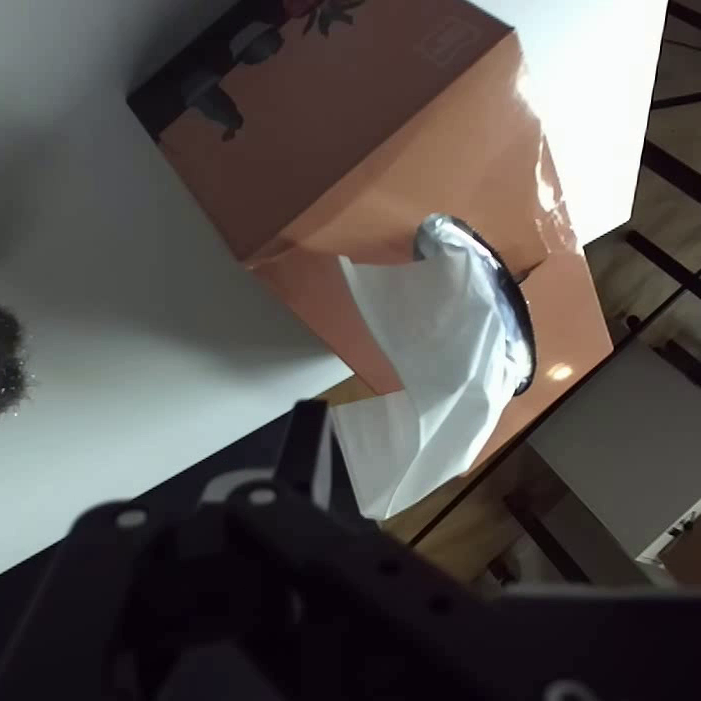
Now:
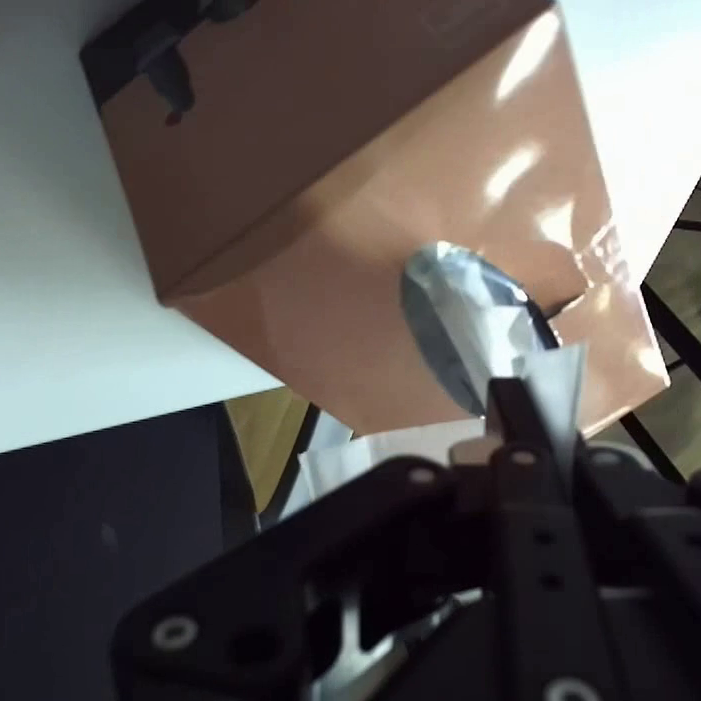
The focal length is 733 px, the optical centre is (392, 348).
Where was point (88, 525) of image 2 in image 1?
hidden
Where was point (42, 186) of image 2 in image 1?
[107, 297]
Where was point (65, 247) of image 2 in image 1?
[138, 334]
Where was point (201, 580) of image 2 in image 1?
on the gripper
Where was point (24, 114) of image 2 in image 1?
[79, 254]
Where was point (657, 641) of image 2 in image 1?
on the gripper
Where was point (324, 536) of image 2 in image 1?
on the gripper
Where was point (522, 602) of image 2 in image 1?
on the gripper
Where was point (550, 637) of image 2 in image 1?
on the gripper
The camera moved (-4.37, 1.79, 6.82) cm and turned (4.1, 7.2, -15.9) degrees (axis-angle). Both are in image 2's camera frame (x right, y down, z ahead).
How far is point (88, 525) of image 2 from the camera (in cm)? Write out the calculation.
Same point in image 1: hidden, so can't triangulate
Depth ≈ 53.6 cm
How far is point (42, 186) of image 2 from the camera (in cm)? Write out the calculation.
Same point in image 1: (107, 297)
Lens distortion: small
Without the rotation = (107, 297) rotated by (-4.1, -7.2, 15.9) degrees = (18, 254)
Disparity in y = 254 - 186 = 68 px
Pixels from centre = 254 - 348 = -94 px
Depth = (focal length * move down - pixels from centre * move ahead) / disparity = (733 * 1.79 - (-94) * 6.82) / 68 = (1312.07 - (-641.08)) / 68 = 1953.15 / 68 = 28.7 cm
